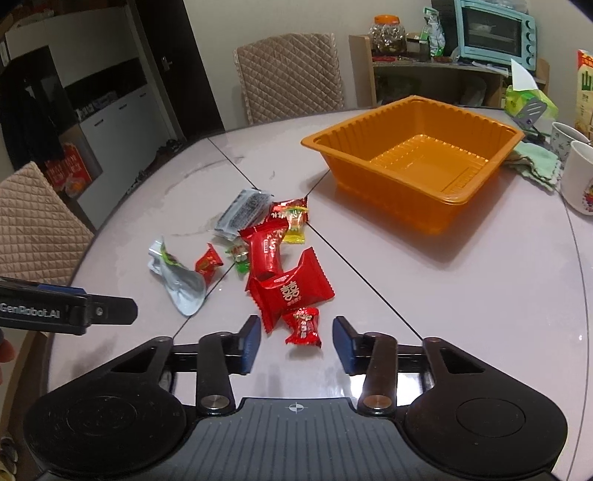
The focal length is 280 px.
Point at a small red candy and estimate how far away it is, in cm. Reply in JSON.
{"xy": [303, 286], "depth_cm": 22.6}
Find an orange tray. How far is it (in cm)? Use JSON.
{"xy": [414, 156], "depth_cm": 37.8}
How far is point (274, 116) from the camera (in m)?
1.12
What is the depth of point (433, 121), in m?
0.40
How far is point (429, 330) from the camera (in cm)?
20.1
